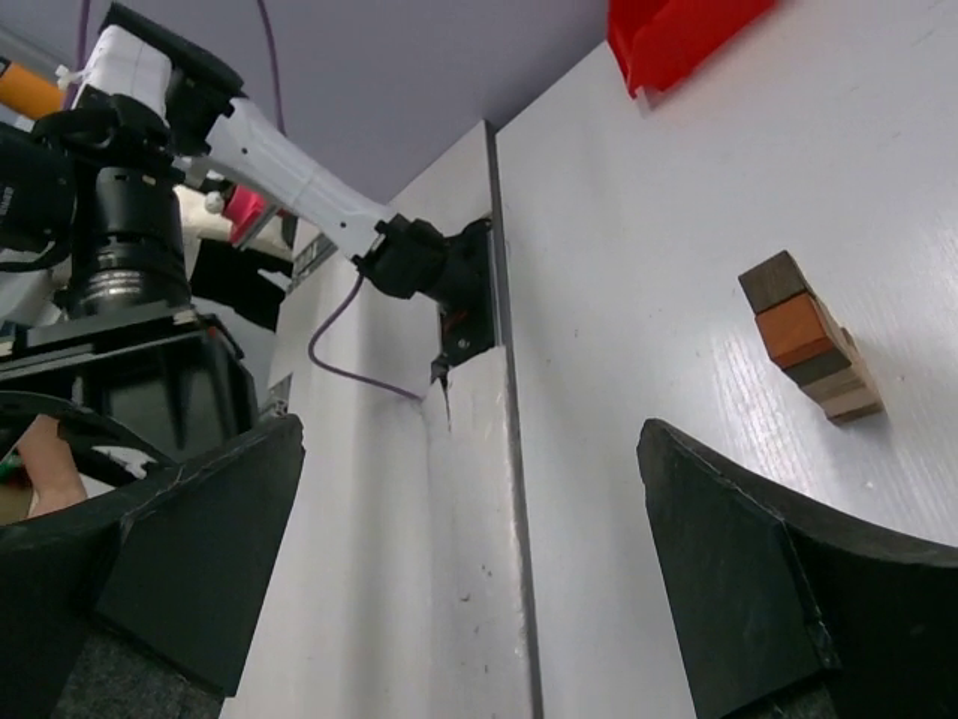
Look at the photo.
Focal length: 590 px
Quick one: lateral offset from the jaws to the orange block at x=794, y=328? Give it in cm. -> right 16.3
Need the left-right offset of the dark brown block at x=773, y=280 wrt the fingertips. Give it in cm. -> right 16.0
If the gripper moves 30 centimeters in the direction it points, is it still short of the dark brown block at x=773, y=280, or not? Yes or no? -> No
